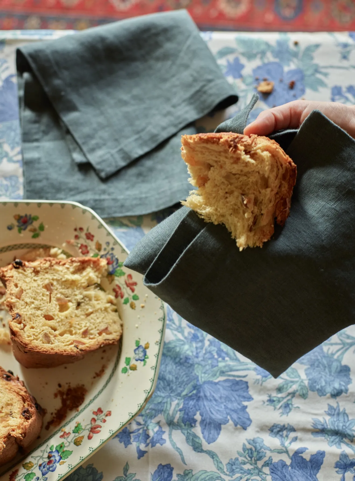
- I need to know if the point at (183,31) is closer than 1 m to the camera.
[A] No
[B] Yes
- [B]
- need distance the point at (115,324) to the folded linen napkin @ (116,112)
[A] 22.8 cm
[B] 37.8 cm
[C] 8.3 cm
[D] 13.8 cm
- [A]
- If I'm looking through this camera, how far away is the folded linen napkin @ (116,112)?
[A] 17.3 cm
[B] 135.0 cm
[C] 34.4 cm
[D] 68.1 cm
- [D]
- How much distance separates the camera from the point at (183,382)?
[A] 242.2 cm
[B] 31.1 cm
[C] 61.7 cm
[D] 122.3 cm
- [C]
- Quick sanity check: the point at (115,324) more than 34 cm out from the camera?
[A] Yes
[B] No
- [A]
